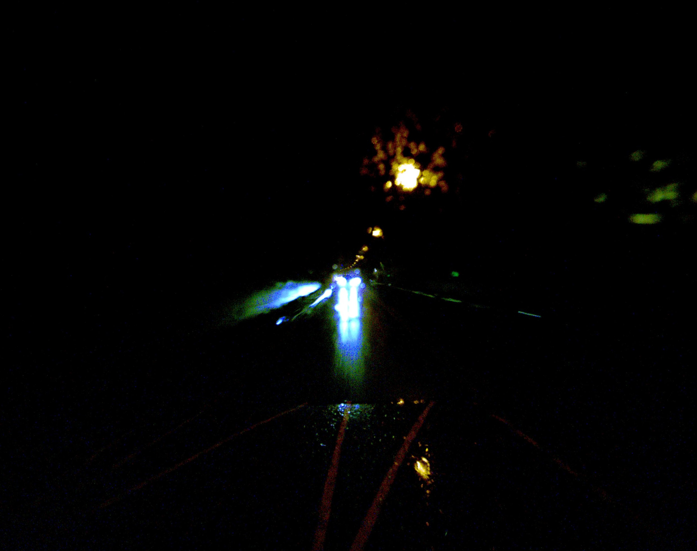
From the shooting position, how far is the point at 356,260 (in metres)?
63.0

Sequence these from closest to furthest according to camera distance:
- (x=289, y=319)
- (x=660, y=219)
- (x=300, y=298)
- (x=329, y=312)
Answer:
(x=660, y=219) → (x=289, y=319) → (x=329, y=312) → (x=300, y=298)

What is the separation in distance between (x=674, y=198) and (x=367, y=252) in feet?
119

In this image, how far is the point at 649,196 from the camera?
5.50 m

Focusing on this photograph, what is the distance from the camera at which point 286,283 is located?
43.9 ft

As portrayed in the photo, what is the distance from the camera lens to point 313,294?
66.0ft

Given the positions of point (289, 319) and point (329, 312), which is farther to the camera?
point (329, 312)

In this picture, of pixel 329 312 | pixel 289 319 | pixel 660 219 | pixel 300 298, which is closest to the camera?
pixel 660 219

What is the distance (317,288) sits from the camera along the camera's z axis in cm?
2515

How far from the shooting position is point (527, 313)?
31.2 feet

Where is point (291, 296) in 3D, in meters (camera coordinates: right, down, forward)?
(-3.40, 1.06, 14.16)

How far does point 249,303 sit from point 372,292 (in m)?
14.0

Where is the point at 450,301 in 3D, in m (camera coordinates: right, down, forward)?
(5.31, 1.23, 12.87)

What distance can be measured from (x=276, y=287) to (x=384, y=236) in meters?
13.4

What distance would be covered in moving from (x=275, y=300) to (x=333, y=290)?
15771mm

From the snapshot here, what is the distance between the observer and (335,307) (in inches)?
516

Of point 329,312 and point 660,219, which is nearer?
point 660,219

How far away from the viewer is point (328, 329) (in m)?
7.68

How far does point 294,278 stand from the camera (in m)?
15.4

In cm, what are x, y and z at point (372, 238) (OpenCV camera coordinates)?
(221, -388, 2373)

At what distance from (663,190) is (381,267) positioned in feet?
153

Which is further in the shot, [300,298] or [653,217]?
[300,298]

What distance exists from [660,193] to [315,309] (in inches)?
458
